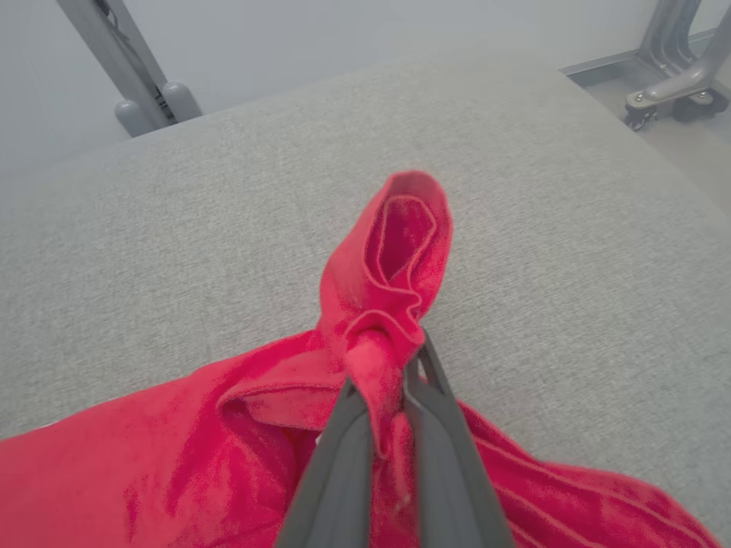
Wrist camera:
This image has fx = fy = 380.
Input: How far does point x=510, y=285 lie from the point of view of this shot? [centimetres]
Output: 19.5
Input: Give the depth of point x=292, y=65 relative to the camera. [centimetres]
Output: 62.3
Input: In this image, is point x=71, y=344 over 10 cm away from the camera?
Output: yes
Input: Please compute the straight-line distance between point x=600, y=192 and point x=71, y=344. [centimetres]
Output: 31.1
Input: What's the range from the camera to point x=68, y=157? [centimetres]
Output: 60.9
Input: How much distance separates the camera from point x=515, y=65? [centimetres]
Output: 31.6
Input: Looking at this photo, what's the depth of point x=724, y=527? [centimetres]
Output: 13.0
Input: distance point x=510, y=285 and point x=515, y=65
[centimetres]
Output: 22.7
